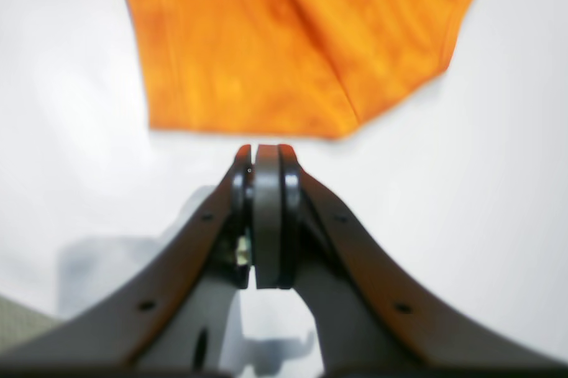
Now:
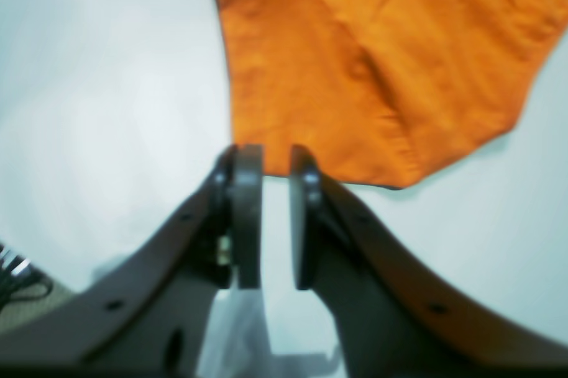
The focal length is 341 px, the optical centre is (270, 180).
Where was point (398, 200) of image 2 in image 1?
[335, 154]
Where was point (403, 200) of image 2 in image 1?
[340, 154]
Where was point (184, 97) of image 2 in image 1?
[79, 45]
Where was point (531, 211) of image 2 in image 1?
[465, 156]
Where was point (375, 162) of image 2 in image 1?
[308, 114]
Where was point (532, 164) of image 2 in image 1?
[466, 109]
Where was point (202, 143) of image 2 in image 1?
[108, 100]
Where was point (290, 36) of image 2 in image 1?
out of view
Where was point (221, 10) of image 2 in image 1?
out of view
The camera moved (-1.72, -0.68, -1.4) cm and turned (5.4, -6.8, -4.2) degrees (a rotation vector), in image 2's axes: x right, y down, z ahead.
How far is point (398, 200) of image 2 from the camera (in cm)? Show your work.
Same point in image 1: (335, 154)
Lens distortion: small
Without the rotation = (335, 154) rotated by (-5.4, 6.8, 4.2) degrees = (379, 192)
Parallax in x = 379 - 398 = -19 px
Pixels from centre = 379 - 270 = 109 px
Depth = (focal length × move right - pixels from centre × move ahead) / parallax = (341 × (-1.72) - 109 × (-1.4)) / (-19) = (-586.52 - (-152.6)) / (-19) = -433.92 / (-19) = 22.8 cm
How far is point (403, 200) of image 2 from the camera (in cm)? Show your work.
Same point in image 1: (340, 154)
Lens distortion: small
Without the rotation = (340, 154) rotated by (-5.4, 6.8, 4.2) degrees = (384, 193)
Parallax in x = 384 - 403 = -19 px
Pixels from centre = 384 - 270 = 114 px
Depth = (focal length × move right - pixels from centre × move ahead) / parallax = (341 × (-1.72) - 114 × (-1.4)) / (-19) = (-586.52 - (-159.6)) / (-19) = -426.92 / (-19) = 22.5 cm
